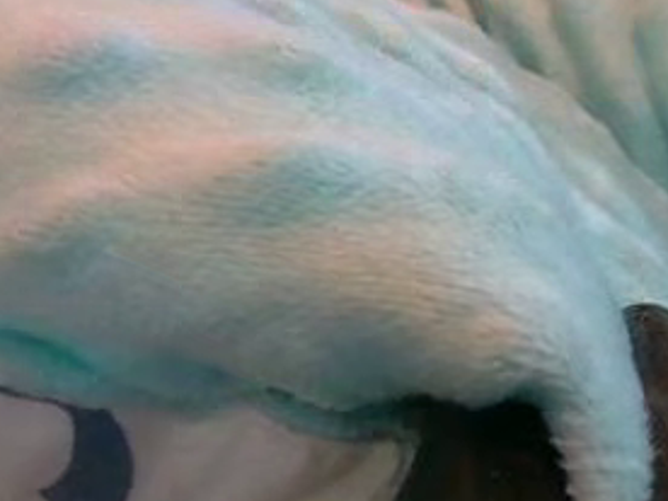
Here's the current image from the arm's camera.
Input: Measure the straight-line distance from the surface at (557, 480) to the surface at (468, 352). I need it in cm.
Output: I get 1.0 cm.
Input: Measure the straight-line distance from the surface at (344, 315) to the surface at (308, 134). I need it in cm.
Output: I get 1.5 cm.
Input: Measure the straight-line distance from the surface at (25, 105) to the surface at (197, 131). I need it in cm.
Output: I get 1.6 cm.
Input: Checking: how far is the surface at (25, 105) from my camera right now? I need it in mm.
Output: 84 mm, roughly.
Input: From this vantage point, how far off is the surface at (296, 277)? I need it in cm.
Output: I'd estimate 7.0 cm.
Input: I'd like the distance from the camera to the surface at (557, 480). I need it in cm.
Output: Its depth is about 6.3 cm.
